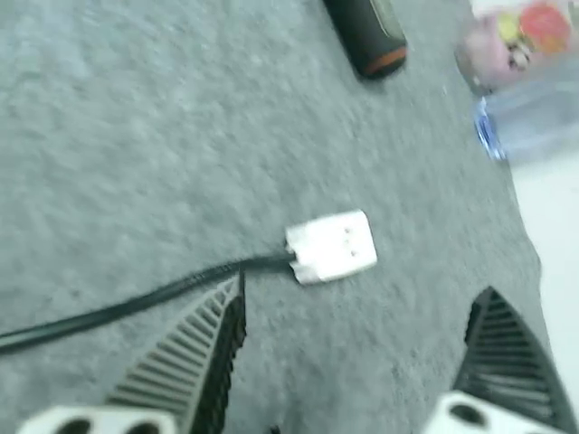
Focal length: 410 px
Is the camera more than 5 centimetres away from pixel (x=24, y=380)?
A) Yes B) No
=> A)
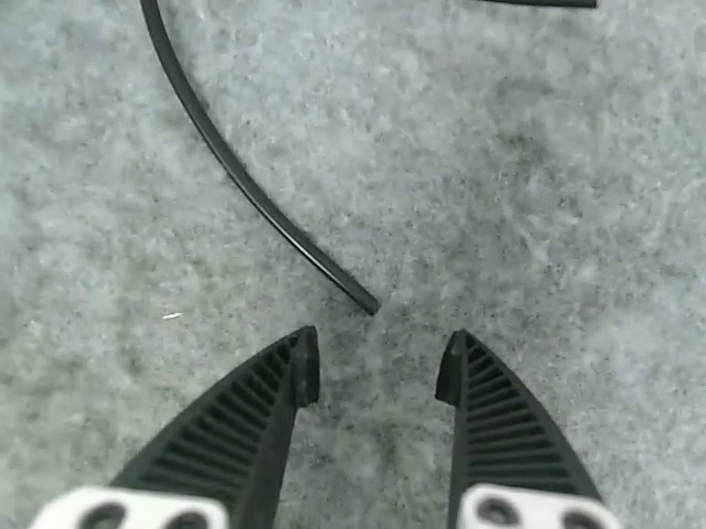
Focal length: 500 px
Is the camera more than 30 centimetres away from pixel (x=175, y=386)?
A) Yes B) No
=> B)
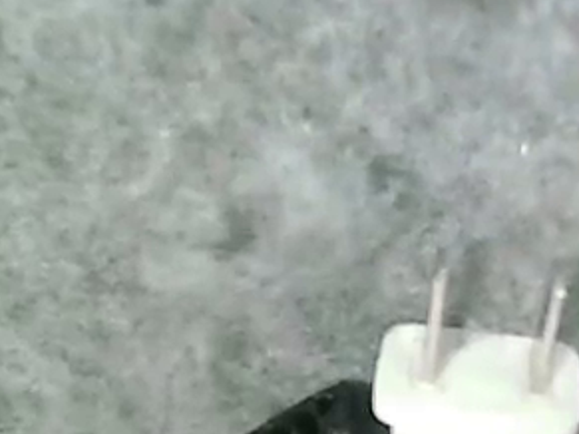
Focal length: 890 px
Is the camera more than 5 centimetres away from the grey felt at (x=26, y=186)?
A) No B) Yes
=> B)
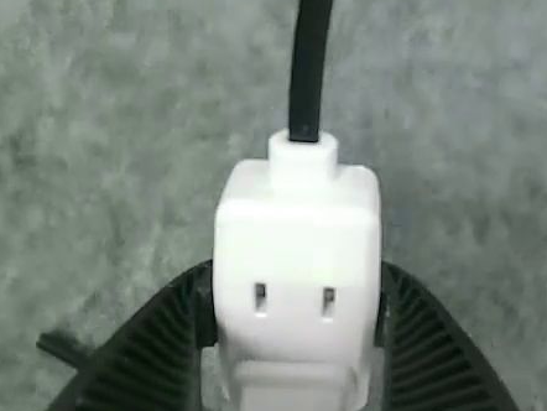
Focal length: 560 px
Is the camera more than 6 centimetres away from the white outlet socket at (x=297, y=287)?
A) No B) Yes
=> B)
